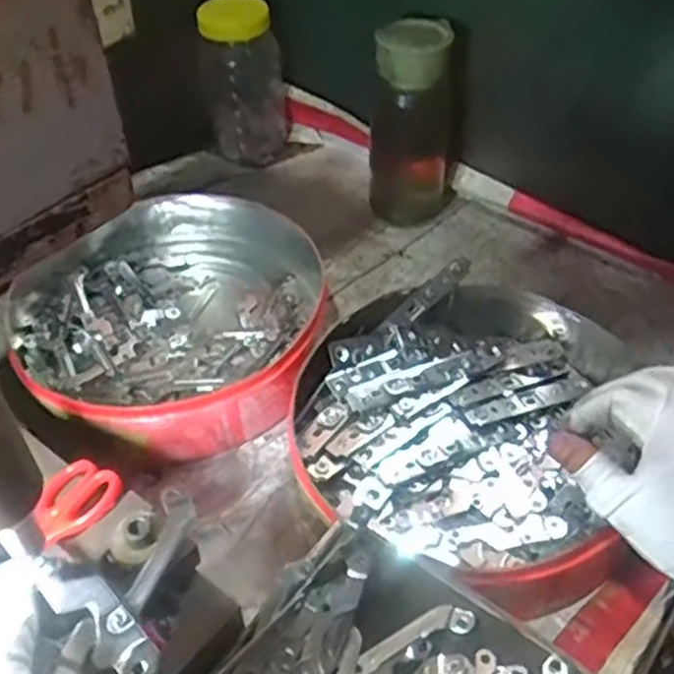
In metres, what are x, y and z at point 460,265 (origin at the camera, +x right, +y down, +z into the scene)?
(0.094, -0.054, 0.569)

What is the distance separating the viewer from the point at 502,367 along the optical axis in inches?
23.17

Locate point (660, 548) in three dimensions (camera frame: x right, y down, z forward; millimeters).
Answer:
(174, 113, 403)

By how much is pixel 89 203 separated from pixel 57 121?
2.2 centimetres

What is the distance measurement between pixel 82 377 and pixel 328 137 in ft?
1.294

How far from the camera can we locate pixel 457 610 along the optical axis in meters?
0.383

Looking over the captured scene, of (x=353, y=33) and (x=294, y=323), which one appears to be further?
(x=353, y=33)

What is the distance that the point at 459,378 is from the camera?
56.3 cm

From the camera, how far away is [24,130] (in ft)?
0.523

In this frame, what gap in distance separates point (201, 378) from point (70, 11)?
451mm

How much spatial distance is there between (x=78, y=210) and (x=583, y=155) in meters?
0.715

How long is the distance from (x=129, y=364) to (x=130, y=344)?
2.2cm

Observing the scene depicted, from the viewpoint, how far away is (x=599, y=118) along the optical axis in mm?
738

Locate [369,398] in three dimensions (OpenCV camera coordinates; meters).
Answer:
(0.023, 0.044, 0.540)

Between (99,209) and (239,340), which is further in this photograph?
(239,340)

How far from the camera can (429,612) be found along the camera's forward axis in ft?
1.269

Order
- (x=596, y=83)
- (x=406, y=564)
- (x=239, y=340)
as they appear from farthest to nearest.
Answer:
1. (x=596, y=83)
2. (x=239, y=340)
3. (x=406, y=564)

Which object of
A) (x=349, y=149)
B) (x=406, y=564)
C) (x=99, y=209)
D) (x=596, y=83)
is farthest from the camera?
(x=349, y=149)

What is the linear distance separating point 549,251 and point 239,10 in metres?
0.376

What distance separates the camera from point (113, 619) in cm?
29.3

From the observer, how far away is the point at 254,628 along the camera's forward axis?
37.9 cm

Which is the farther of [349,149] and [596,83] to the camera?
[349,149]

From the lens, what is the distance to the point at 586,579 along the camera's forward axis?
1.561 ft
